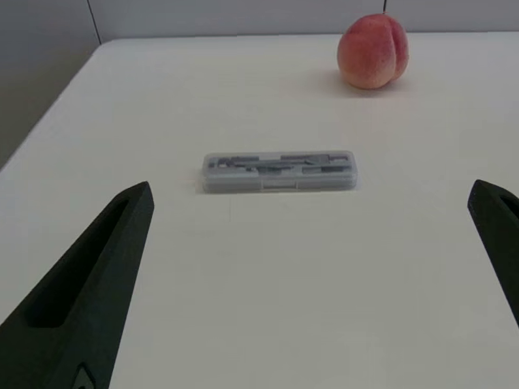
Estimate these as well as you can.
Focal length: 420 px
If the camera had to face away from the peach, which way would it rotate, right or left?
left
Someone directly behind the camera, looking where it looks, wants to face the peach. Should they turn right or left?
right
